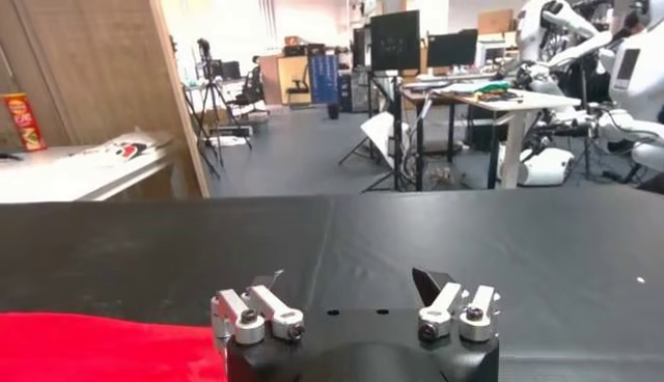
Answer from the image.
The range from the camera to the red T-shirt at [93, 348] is 0.3m.
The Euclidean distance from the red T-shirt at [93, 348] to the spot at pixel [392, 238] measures 0.4m.
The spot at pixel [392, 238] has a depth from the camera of 0.5m.
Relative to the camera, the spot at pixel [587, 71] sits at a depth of 2.6m.
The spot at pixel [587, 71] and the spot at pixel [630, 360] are 3.1m apart.
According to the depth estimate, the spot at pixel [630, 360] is 0.3m from the camera.
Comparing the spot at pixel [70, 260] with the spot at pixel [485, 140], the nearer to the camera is the spot at pixel [70, 260].
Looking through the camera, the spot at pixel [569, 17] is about 2.1m away.
